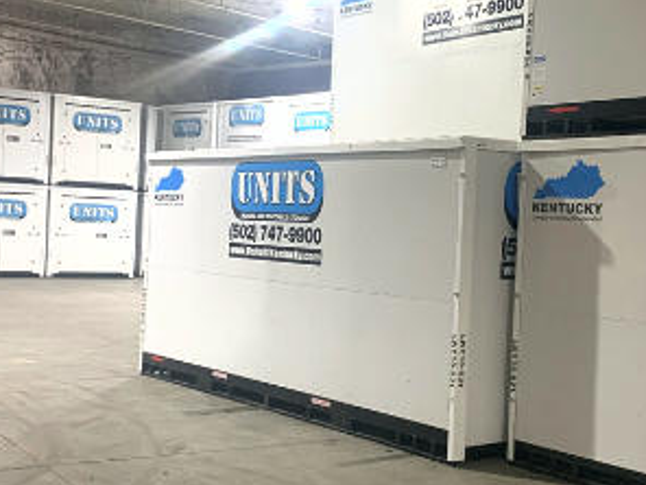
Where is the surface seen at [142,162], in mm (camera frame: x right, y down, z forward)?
(-3372, -1499, 17829)

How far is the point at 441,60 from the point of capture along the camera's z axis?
6.28 m

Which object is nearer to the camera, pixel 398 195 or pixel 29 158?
pixel 398 195

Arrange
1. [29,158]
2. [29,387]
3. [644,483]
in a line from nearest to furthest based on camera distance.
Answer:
[644,483], [29,387], [29,158]

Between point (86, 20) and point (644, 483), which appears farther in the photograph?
point (86, 20)

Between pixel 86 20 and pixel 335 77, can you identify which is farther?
pixel 86 20

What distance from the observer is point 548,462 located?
497 cm

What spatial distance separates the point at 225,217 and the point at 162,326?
1.15 m

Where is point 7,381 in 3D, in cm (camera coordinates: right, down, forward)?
(-228, 100, 693)

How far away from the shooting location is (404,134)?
6584 millimetres

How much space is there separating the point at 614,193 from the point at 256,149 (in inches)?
105

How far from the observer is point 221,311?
6729 millimetres

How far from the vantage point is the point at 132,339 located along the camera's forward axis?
31.1 feet

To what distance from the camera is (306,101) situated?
52.3 feet

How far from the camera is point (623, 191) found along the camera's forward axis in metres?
4.61

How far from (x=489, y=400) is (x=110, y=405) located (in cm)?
258

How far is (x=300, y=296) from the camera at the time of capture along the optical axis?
6.05 meters

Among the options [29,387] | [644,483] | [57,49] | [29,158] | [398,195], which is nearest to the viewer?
[644,483]

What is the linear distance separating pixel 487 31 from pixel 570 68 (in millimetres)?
1146

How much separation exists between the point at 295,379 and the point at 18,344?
3.77 m

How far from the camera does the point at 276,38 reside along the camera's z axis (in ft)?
62.0

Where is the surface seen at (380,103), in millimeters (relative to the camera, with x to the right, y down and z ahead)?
(417, -995, 6753)

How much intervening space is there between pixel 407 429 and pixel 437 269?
92 cm
